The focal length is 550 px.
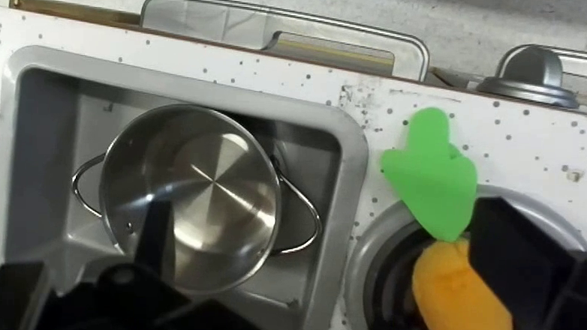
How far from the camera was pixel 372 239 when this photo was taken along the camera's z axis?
0.320 meters

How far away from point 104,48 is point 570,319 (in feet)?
1.026

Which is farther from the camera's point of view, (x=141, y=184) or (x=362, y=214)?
(x=141, y=184)

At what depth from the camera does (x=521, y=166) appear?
0.303 metres

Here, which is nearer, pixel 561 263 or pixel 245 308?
pixel 245 308

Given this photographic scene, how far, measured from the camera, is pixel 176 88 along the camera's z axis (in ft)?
1.108

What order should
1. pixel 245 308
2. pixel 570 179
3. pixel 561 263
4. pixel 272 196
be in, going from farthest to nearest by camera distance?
1. pixel 272 196
2. pixel 570 179
3. pixel 561 263
4. pixel 245 308

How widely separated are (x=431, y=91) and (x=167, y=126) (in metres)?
0.177

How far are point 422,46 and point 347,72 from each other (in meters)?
0.137

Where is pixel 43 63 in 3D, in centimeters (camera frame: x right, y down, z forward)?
(-16.7, -6.8, 35.1)

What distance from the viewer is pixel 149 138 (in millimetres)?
383

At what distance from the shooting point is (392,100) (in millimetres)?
313

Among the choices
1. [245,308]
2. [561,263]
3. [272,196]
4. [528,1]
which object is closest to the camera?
[245,308]

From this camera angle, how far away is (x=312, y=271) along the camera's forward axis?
0.352 metres

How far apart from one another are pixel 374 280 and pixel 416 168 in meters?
0.070

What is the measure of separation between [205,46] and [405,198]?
0.147 metres

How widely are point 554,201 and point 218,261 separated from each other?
204 millimetres

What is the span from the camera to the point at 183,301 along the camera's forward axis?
4.23 inches

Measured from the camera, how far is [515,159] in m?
0.303

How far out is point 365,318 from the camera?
327 mm

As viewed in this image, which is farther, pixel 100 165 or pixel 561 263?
pixel 100 165

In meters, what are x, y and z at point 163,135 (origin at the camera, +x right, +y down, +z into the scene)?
(-0.093, -0.021, 0.384)

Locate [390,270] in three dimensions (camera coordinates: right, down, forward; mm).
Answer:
(53, 59, 317)
